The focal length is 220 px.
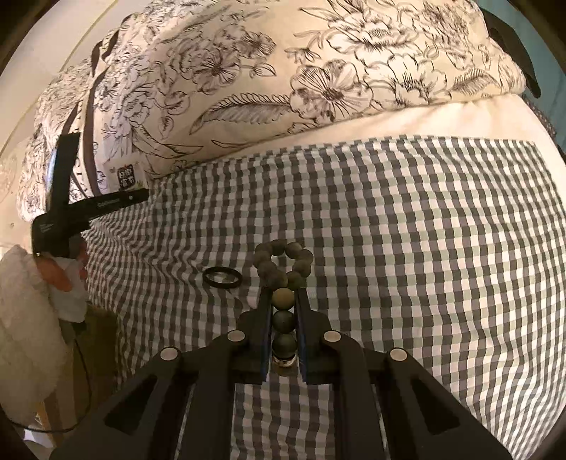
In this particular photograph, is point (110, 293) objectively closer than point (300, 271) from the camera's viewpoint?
No

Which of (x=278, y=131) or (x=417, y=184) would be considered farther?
(x=278, y=131)

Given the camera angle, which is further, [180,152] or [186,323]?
[180,152]

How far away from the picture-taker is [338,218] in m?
0.209

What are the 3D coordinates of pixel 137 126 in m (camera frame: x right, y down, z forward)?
(-0.224, -0.170, 0.248)

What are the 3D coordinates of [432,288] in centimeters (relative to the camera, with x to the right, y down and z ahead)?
(13.0, 4.5, 15.5)

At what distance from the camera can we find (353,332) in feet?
0.547

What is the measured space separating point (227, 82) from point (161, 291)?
27.5 cm

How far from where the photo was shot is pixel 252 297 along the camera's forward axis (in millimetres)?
205

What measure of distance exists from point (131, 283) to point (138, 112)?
0.859 feet

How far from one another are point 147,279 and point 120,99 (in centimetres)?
31.4

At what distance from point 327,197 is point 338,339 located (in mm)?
171

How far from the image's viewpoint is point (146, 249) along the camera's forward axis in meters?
0.275

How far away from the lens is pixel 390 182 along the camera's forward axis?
197 mm

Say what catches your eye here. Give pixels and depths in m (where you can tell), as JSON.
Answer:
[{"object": "black ring", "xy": [223, 277]}, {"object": "checked cloth", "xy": [425, 248], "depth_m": 0.168}, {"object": "bead bracelet", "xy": [283, 265]}]

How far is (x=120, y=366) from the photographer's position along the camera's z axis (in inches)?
8.61

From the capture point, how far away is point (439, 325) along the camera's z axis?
141 mm

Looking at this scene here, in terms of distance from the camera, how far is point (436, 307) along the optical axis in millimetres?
148
